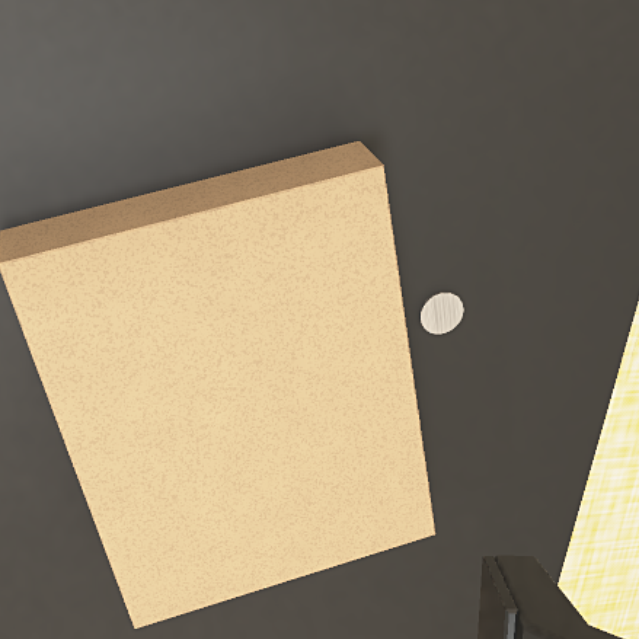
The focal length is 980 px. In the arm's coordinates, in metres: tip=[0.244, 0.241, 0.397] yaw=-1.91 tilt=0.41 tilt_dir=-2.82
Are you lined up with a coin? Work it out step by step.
Coin: pixel (441, 312)
Spot straight below the gripper: (104, 92)
Gap right in the image ≈ 0.155 m
Gap up in the image ≈ -0.112 m
Image right, in the arm's axes = (cos(yaw), sin(yaw)) = (cos(-1.91), sin(-1.91)) = (-0.333, -0.943)
Image up, in the arm's axes = (-sin(yaw), cos(yaw)) = (0.943, -0.333)
Move = gap right × image right + gap up × image up = 0.155 × (-0.333, -0.943) + (-0.112) × (0.943, -0.333) = (-0.157, -0.109) m
New position = tip + move = (0.244, 0.241) + (-0.157, -0.109) = (0.087, 0.132) m
Distance to move = √((-0.157)² + (-0.109)²) = 0.191 m
Lined up (within 0.02 m)? 0.191 ≥ 0.02, so no
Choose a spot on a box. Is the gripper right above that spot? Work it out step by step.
Box: pixel (230, 376)
Spot straight below the gripper: (104, 92)
Gap right in the image ≈ 0.044 m
Gap up in the image ≈ -0.116 m
Image right, in the arm's axes = (cos(yaw), sin(yaw)) = (cos(-1.91), sin(-1.91)) = (-0.333, -0.943)
Image up, in the arm's axes = (-sin(yaw), cos(yaw)) = (0.943, -0.333)
Move = gap right × image right + gap up × image up = 0.044 × (-0.333, -0.943) + (-0.116) × (0.943, -0.333) = (-0.124, -0.003) m
New position = tip + move = (0.244, 0.241) + (-0.124, -0.003) = (0.120, 0.238) m
Distance to move = √((-0.124)² + (-0.003)²) = 0.124 m
Lined up (within 0.02 m)? 0.124 ≥ 0.02, so no
